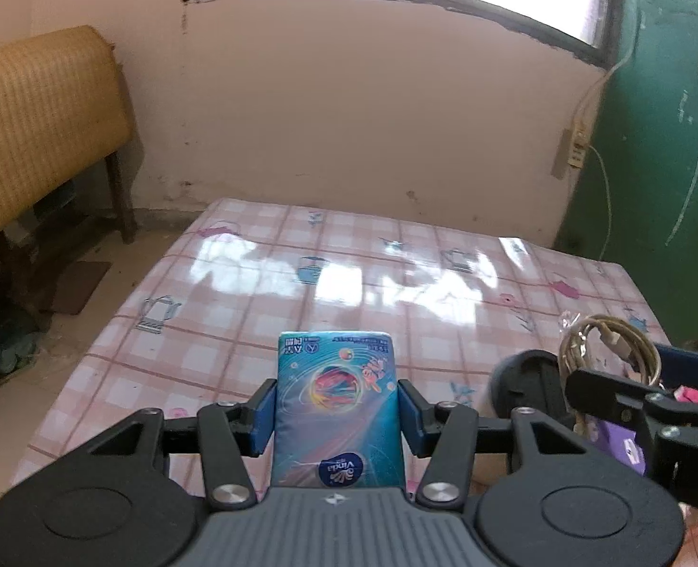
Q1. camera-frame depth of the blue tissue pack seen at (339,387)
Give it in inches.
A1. 5.3

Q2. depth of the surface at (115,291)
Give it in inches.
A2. 40.0

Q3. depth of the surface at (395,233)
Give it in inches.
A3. 23.9

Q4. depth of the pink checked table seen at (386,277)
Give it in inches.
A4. 20.1

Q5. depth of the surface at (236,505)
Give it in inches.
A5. 2.1

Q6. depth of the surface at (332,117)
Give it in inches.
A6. 42.2

